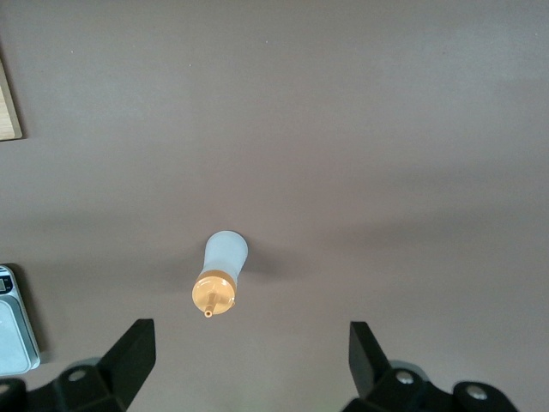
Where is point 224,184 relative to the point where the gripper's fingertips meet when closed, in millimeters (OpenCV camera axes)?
(-74, -97, 373)

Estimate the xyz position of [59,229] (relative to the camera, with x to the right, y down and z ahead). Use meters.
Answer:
(-0.366, 0.037, 0.556)

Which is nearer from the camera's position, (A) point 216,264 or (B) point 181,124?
(A) point 216,264

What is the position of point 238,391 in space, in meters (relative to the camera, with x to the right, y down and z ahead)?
(-0.073, 0.356, 0.636)

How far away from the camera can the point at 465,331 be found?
1.985 ft

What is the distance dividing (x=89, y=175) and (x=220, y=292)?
0.31m

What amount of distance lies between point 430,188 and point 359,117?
0.17 metres

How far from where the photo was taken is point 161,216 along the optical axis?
0.55 metres

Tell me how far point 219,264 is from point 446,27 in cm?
47.2

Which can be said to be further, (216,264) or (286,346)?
(286,346)

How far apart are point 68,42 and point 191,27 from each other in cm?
18.5

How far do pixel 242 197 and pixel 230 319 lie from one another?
0.23 m

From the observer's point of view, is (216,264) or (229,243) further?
(229,243)

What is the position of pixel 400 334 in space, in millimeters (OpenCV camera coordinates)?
(227, 233, 606)

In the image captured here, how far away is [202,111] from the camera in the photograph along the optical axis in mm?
509

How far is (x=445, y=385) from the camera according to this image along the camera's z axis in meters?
0.64

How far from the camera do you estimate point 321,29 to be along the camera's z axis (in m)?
0.48

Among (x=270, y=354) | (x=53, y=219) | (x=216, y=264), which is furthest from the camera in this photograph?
(x=270, y=354)

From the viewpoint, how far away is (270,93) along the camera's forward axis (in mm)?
503

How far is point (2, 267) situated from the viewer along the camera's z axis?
550 millimetres

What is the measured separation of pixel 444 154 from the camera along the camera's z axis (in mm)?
526

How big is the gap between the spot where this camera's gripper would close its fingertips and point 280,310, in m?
0.45

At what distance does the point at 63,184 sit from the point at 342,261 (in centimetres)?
48.0

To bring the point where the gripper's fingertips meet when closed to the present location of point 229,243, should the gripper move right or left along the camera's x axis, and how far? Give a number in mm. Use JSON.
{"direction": "left", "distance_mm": 62}

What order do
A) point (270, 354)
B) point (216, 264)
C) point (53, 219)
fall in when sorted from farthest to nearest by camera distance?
point (270, 354), point (53, 219), point (216, 264)

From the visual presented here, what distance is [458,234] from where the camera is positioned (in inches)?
22.01

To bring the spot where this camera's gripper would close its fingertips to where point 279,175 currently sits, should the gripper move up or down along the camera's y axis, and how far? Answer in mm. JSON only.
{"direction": "up", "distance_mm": 111}
